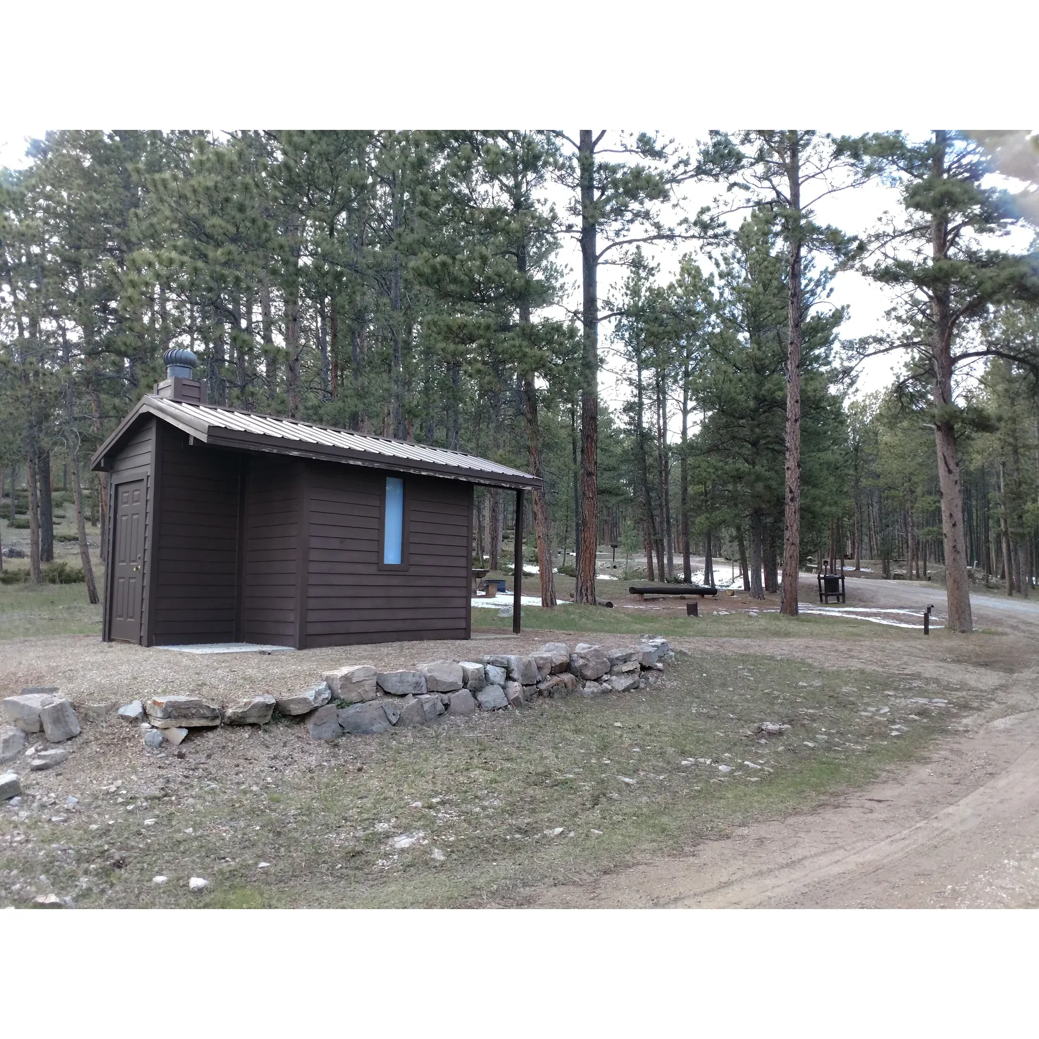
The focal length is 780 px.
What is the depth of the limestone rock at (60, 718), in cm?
539.5
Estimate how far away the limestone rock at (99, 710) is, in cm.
572.3
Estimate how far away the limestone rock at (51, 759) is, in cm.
509.8
